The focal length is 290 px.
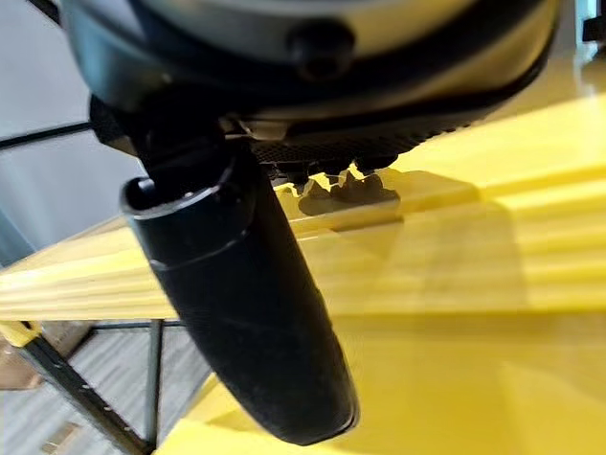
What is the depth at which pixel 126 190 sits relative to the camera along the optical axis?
0.222 feet

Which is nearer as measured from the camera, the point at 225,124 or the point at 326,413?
the point at 225,124

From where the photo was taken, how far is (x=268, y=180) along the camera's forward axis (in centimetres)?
7.2

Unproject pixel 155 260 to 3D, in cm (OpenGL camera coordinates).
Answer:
(-3.3, -0.7, -6.5)

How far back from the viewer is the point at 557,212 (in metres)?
0.110

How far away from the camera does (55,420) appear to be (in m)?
1.066

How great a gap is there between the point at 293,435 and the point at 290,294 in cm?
5.0

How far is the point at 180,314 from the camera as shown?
0.232 ft

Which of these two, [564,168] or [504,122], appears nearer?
[564,168]

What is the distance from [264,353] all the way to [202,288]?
0.025 meters

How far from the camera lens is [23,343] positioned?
1.376 feet

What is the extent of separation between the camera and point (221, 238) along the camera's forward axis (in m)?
0.063

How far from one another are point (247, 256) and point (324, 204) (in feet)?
0.214

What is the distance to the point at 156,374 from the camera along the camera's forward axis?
56.8 centimetres

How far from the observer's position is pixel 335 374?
0.085m

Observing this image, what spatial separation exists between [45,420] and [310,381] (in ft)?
5.256

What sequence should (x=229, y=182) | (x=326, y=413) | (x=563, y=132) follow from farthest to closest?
(x=563, y=132)
(x=326, y=413)
(x=229, y=182)

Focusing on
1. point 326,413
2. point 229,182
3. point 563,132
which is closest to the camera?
point 229,182

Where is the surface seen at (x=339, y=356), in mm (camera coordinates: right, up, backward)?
(11, -40, -87)

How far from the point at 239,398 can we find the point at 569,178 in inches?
5.45

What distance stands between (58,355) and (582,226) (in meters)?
0.668

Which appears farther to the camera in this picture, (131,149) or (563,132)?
(563,132)

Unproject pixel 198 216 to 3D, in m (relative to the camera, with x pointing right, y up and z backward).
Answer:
(-0.022, 0.002, -0.061)
